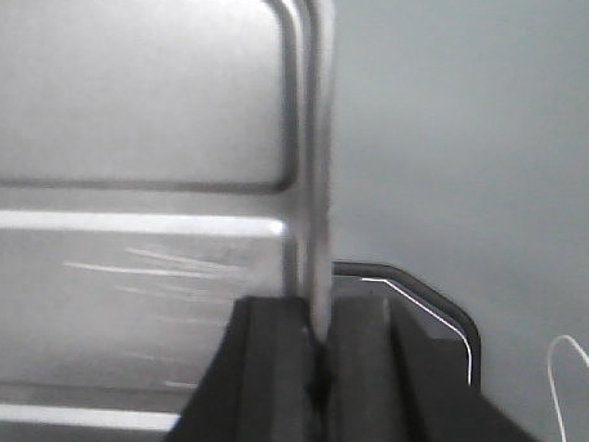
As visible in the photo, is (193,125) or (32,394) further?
(32,394)

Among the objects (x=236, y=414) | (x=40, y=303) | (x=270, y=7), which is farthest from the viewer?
(x=40, y=303)

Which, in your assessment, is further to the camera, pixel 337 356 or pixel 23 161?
pixel 23 161

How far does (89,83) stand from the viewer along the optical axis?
0.119m

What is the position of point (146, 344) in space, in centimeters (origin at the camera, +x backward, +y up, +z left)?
(-14.1, -2.6, 3.2)

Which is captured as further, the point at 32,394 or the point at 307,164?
the point at 32,394

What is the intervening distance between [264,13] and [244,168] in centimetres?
2.9

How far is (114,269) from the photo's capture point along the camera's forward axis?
135mm

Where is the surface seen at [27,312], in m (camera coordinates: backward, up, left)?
(-0.141, -0.019, 0.057)

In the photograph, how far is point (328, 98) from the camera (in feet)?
0.374

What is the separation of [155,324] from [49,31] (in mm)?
63

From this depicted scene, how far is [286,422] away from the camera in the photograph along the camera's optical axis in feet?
0.274

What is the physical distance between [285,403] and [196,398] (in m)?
0.012

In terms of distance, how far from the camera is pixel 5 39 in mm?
119

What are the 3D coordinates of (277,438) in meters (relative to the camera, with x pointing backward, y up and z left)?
(-0.081, -0.026, 0.002)

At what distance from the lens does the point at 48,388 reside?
0.494ft

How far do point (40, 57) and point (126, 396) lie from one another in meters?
0.077

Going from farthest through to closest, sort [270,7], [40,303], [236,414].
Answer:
[40,303] → [270,7] → [236,414]

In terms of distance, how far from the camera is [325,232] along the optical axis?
0.123 meters

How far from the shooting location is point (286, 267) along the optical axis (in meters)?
0.127

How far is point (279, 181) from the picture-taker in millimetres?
124
